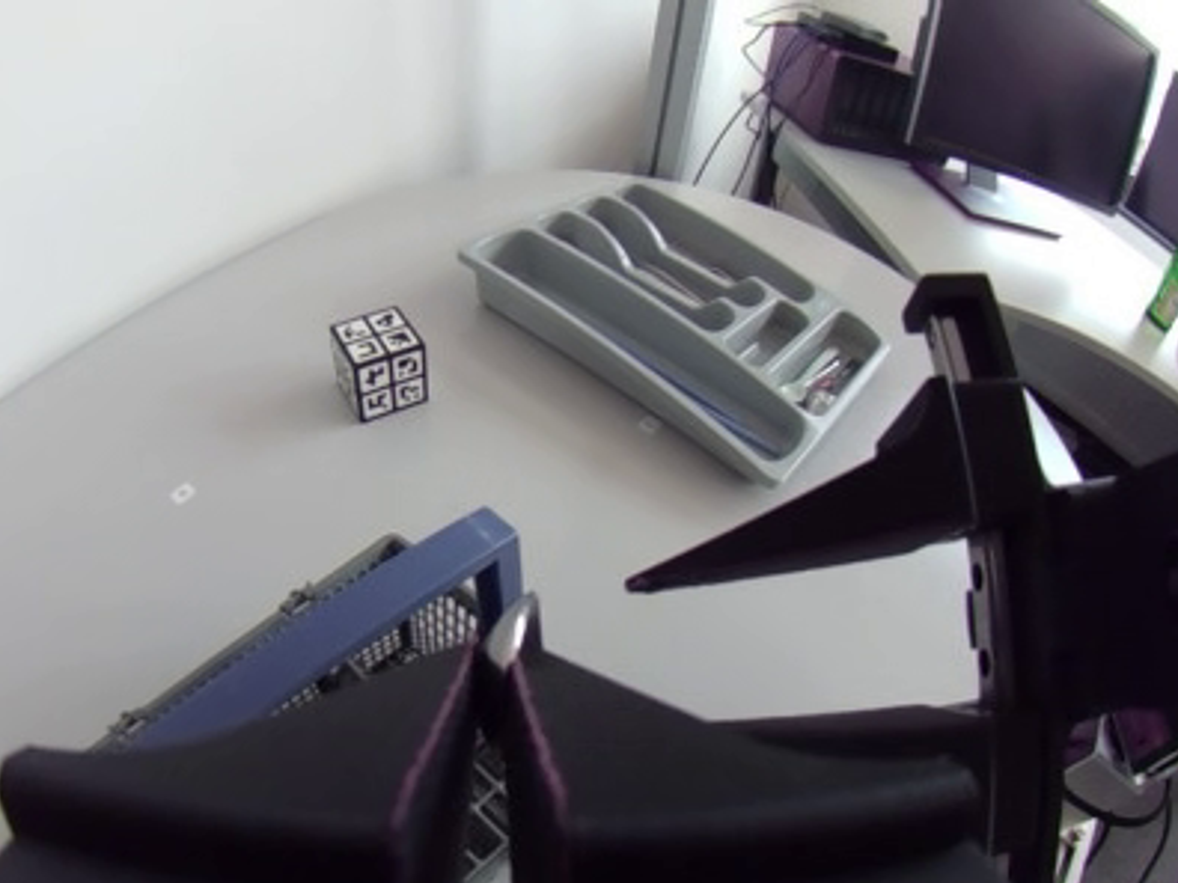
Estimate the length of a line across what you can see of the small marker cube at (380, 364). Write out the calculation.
Actual size ≈ 8.5 cm
Edges: (365, 312), (395, 412)
Apparent size = √((395 - 365)² + (412 - 312)²) = 104 px
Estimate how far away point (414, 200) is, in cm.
80.0
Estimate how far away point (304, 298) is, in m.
0.653
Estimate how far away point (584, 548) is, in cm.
46.8
